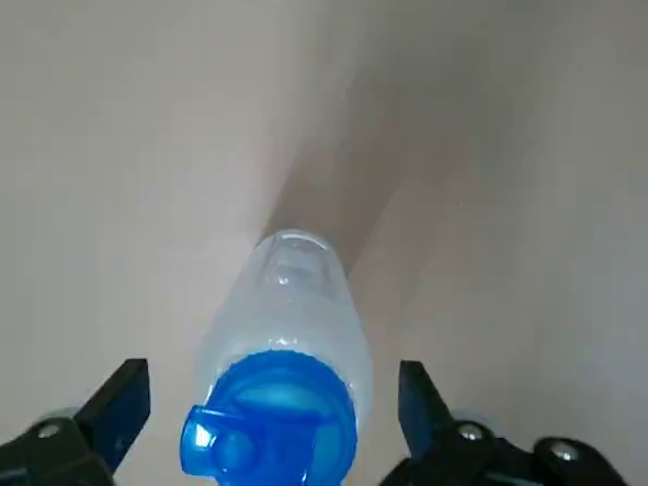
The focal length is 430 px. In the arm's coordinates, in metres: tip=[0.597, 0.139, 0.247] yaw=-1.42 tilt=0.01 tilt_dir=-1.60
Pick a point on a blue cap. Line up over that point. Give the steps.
Blue cap: pixel (276, 420)
Spot straight below the gripper: (278, 350)
Offset right in the picture ≈ 0.000 m
Offset up in the picture ≈ -0.019 m
Picture right, in the arm's axes = (cos(yaw), sin(yaw)) = (cos(-1.42), sin(-1.42)) = (0.150, -0.989)
Picture up, in the arm's axes = (-sin(yaw), cos(yaw)) = (0.989, 0.150)
Move = offset right · picture right + offset up · picture up = 0.000 · (0.150, -0.989) + (-0.019) · (0.989, 0.150) = (-0.019, -0.003) m
New position = tip + move = (0.597, 0.139) + (-0.019, -0.003) = (0.578, 0.136) m
Distance to move = √((-0.019)² + (-0.003)²) = 0.019 m
Lined up to begin with (within 0.02 m)? 0.019 < 0.02, so yes
